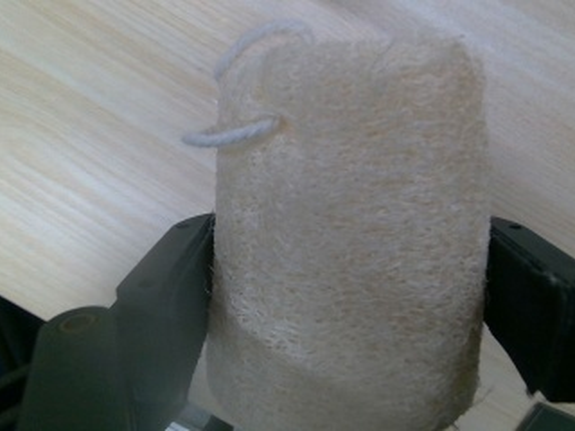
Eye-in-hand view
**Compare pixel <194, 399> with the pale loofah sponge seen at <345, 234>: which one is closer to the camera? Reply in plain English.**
The closer one is the pale loofah sponge seen at <345, 234>.

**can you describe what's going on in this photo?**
a dark gripper is holding a beige, rough-textured loofah between its two jaws. the loofah has a loop of pale cord at one end, and there's a light wood-grain surface behind it.

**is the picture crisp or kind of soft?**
kind of soft and grainy

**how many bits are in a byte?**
eight bits

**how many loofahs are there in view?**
just one

